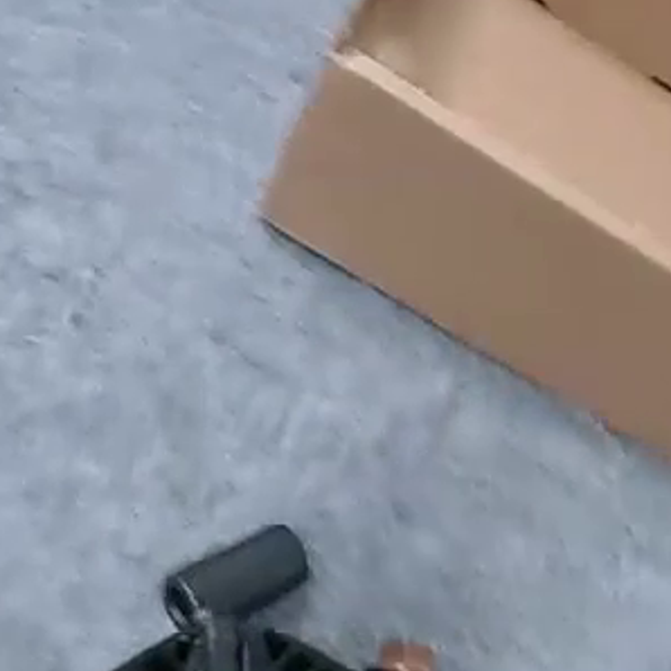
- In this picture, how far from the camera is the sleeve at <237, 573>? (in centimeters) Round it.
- 25 centimeters
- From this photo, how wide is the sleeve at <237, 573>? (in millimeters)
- 17 millimeters
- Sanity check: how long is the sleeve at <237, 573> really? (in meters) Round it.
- 0.04 meters
